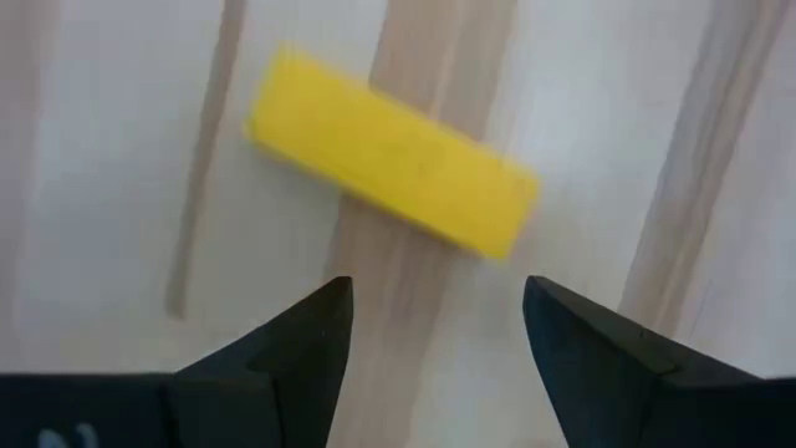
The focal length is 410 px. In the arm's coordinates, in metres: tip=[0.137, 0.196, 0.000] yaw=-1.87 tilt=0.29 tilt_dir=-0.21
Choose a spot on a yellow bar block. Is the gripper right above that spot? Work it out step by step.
Yellow bar block: pixel (399, 159)
Spot straight below the gripper: (440, 283)
Gap right in the image ≈ -0.012 m
Gap up in the image ≈ 0.036 m
Image right, in the arm's axes = (cos(yaw), sin(yaw)) = (cos(-1.87), sin(-1.87)) = (-0.295, -0.956)
Image up, in the arm's axes = (-sin(yaw), cos(yaw)) = (0.956, -0.295)
Move = gap right × image right + gap up × image up = -0.012 × (-0.295, -0.956) + 0.036 × (0.956, -0.295) = (0.038, 0.001) m
New position = tip + move = (0.137, 0.196) + (0.038, 0.001) = (0.175, 0.197) m
Length of the move = √(0.038² + 0.001²) = 0.038 m
Lined up (within 0.02 m)? 0.038 ≥ 0.02, so no
